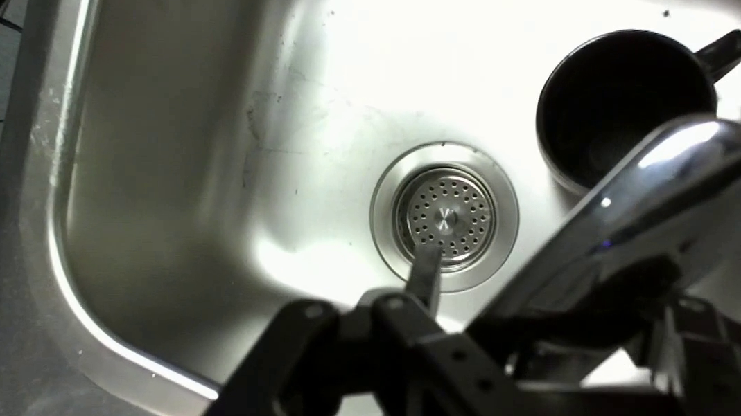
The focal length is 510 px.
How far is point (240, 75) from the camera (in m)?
0.426
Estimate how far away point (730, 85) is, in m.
0.344
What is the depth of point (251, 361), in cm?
10.0
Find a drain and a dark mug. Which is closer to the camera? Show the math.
Drain: at (445, 203), depth ≈ 40.4 cm
Dark mug: at (633, 81), depth ≈ 29.3 cm
Compare the depths: 29.3 < 40.4
Closer: dark mug
